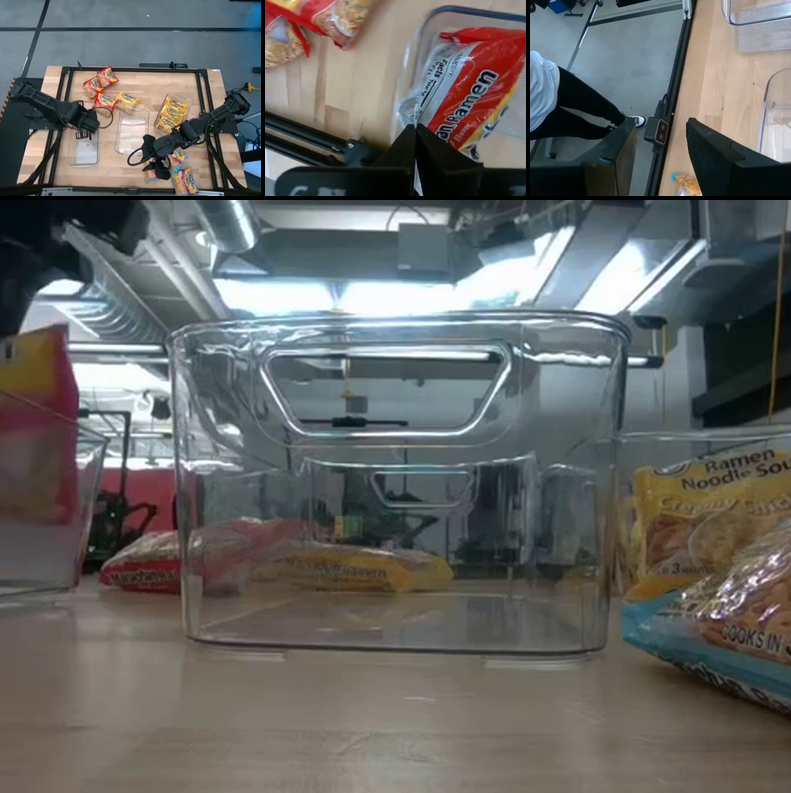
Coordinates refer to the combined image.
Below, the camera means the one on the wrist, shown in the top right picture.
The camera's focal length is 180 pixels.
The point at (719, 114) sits 355mm from the camera.
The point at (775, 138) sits 304mm from the camera.
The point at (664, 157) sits 362mm from the camera.
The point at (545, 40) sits 2555mm from the camera.
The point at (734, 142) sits 76mm from the camera.
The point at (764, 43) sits 376mm from the camera.
